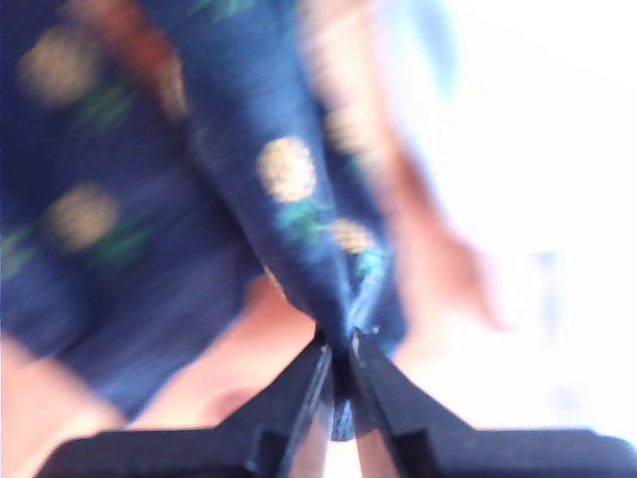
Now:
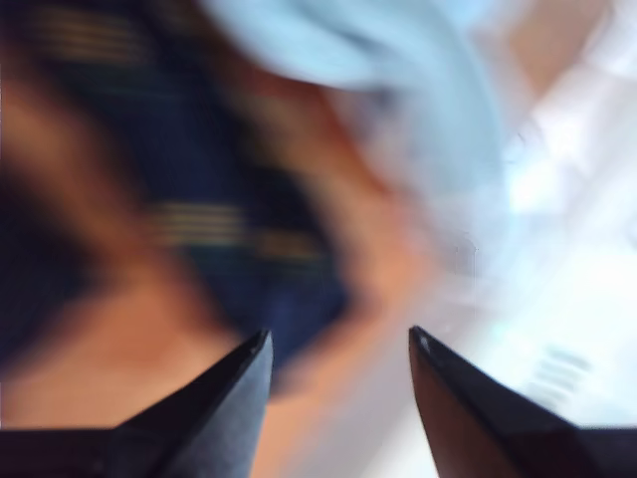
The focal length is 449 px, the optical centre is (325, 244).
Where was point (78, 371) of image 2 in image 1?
out of view
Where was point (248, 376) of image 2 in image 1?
on the gripper
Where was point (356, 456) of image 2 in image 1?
out of view
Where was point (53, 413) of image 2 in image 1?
out of view
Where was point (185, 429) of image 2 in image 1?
on the gripper
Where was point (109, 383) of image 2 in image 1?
out of view
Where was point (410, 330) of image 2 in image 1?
on the gripper
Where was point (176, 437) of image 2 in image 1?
on the gripper
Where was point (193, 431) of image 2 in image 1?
on the gripper
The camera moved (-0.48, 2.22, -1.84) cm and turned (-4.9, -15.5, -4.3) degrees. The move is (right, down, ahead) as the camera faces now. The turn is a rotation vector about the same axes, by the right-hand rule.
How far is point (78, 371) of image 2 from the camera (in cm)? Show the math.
Match in image 1: out of view, so can't triangulate
Depth by eye ≈ 17.7 cm
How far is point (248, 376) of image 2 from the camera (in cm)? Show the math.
Match in image 1: it moves with the camera, so can't triangulate
Depth by eye ≈ 10.5 cm
